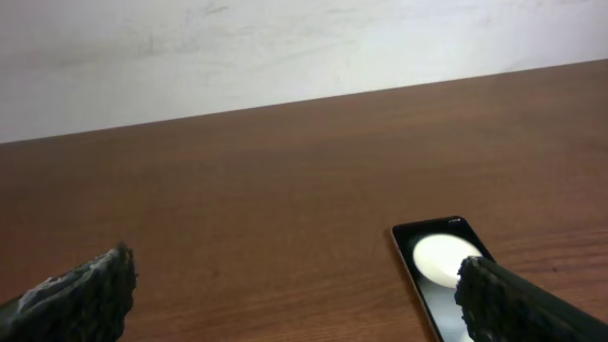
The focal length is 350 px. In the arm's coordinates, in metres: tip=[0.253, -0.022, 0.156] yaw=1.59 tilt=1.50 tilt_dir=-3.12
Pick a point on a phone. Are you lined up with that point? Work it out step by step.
Phone: at (436, 243)
Spot straight below the gripper: below the image
Error right in the image ≈ 0.099 m
Error up in the image ≈ 0.157 m
Image right, in the arm's axes = (cos(yaw), sin(yaw)) = (cos(1.59), sin(1.59)) = (-0.019, 1.000)
Image up, in the arm's axes = (-sin(yaw), cos(yaw)) = (-1.000, -0.019)
Move = error right × image right + error up × image up = 0.099 × (-0.019, 1.000) + 0.157 × (-1.000, -0.019) = (-0.159, 0.096) m
Goal = tip + move = (0.253, -0.022) + (-0.159, 0.096) = (0.094, 0.074) m
Distance to move = √((-0.159)² + 0.096²) = 0.186 m
Lined up (within 0.02 m)? 0.186 ≥ 0.02, so no
